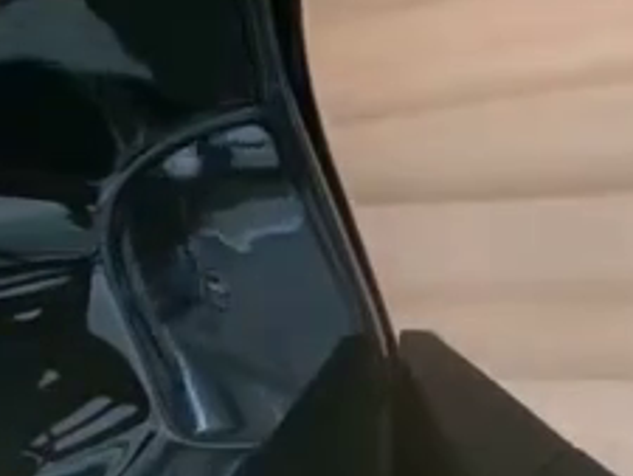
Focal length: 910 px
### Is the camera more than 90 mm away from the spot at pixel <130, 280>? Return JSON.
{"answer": true}

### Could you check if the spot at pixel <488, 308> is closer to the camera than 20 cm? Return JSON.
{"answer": false}

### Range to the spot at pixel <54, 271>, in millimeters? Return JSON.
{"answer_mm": 138}

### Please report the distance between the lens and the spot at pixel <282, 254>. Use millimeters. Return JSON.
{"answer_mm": 123}

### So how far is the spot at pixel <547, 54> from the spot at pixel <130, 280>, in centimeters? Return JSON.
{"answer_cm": 16.3}

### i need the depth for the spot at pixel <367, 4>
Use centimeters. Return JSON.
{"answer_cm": 28.2}

